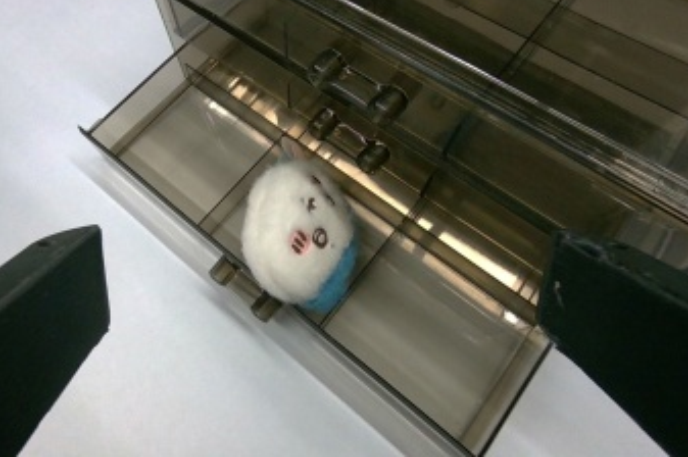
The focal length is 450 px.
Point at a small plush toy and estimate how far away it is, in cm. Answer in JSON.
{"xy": [299, 227], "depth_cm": 16.8}
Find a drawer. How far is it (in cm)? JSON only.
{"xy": [470, 172], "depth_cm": 15.0}
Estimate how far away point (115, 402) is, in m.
0.194
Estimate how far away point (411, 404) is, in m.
0.159
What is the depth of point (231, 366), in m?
0.197
